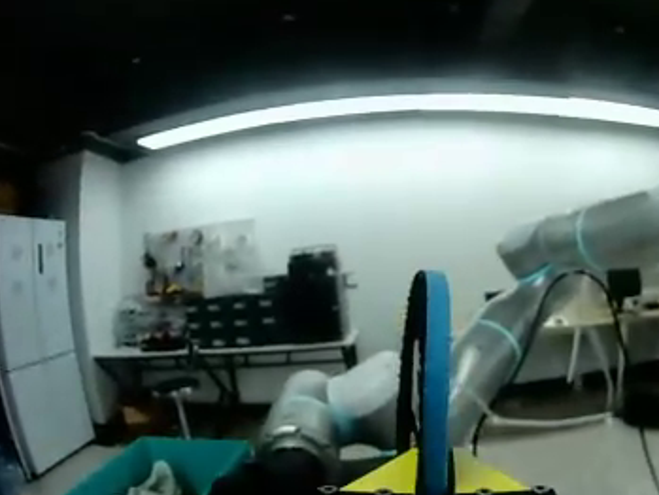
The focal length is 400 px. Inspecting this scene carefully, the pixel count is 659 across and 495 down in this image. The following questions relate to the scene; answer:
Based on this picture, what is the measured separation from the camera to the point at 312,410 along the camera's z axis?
1.405 feet

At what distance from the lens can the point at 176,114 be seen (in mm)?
3183

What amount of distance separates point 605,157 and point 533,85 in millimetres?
1020

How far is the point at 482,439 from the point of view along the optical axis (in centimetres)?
231.9

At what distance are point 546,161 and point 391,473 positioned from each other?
3.49 metres

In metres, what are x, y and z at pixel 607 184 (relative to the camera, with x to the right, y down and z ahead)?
(2.369, -0.641, 2.857)

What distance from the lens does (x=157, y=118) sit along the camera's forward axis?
328.3cm

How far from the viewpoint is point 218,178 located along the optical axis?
11.405 ft

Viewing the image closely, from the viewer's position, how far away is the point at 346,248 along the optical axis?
3.18 m

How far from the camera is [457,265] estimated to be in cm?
301.7

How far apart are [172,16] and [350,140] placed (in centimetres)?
188.1

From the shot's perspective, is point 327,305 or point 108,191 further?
point 108,191

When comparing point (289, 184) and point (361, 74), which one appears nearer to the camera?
point (361, 74)

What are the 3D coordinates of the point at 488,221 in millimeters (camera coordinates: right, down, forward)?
(1253, -222, 3009)

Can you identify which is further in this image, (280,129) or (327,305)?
(280,129)

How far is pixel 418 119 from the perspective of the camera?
10.495 feet

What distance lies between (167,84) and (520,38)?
3.08 meters
